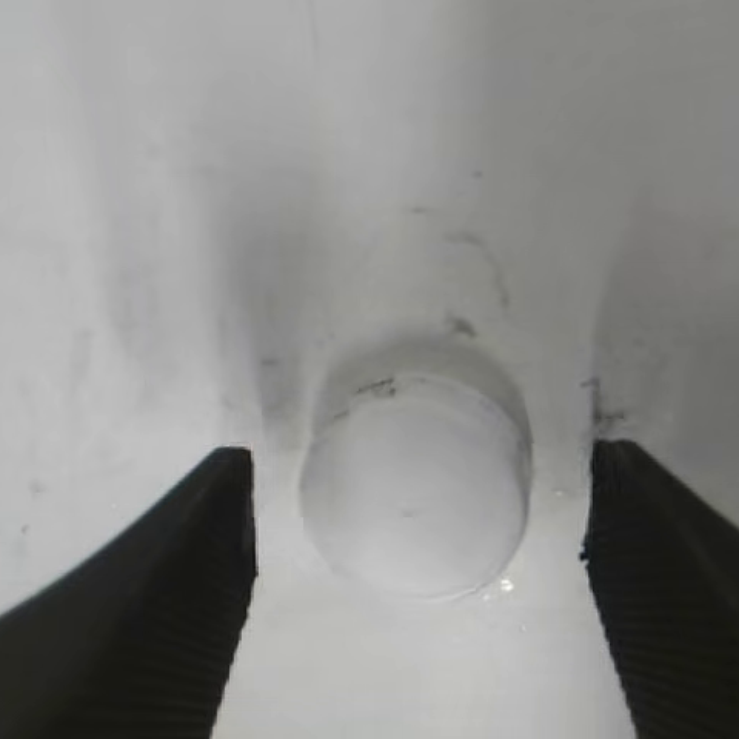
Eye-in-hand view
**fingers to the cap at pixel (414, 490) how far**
0.005 meters

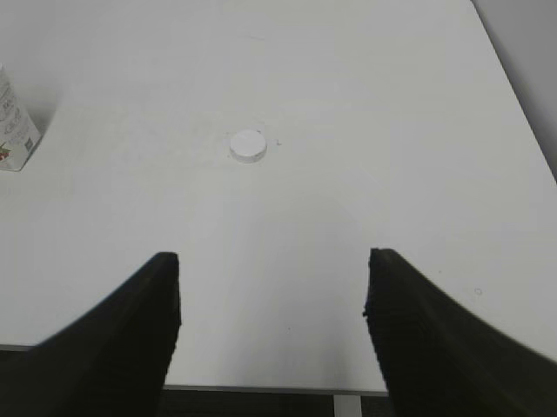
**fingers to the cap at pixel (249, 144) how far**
0.350 meters

